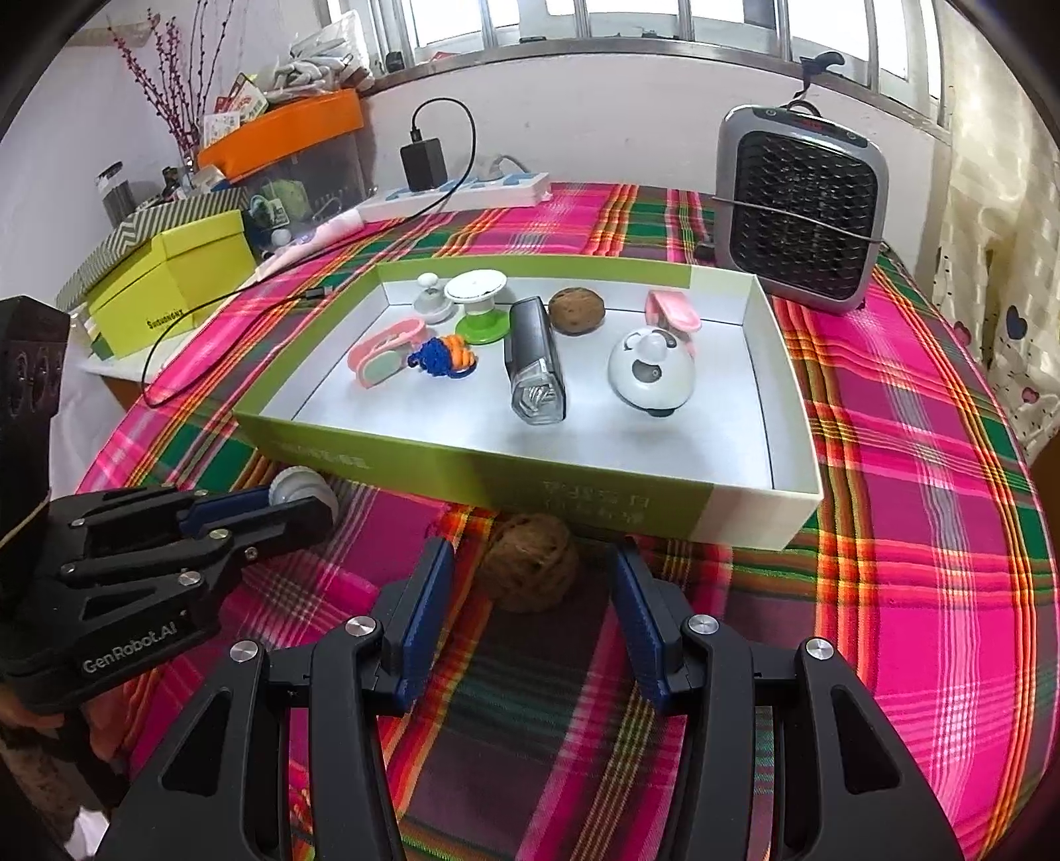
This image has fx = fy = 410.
With the gripper camera view in mind, would the white round panda-faced toy at column 649, row 369 be narrower than 0.02 m? Return a boolean.
Answer:
false
To get the orange bin at column 240, row 159 over to the brown walnut-like ball at column 528, row 569, would it have to go right or left in the image?
Answer:
right
In the robot's view, is the brown walnut-like ball at column 528, row 569 narrower than 0.067 m? Return a boolean.
Answer:
true
depth relative to the camera, the white round panda-faced toy at column 649, row 369 vs the white power strip at column 517, row 189: farther or closer?
Answer:
closer
Imagine someone sliding the orange bin at column 240, row 159 over to the white power strip at column 517, row 189. Right or left, in the image?
Answer:
right
The orange bin at column 240, row 159 is the target. Which way does the white round panda-faced toy at column 649, row 369 have to move in the image to reach it, right or left?
Answer:
left
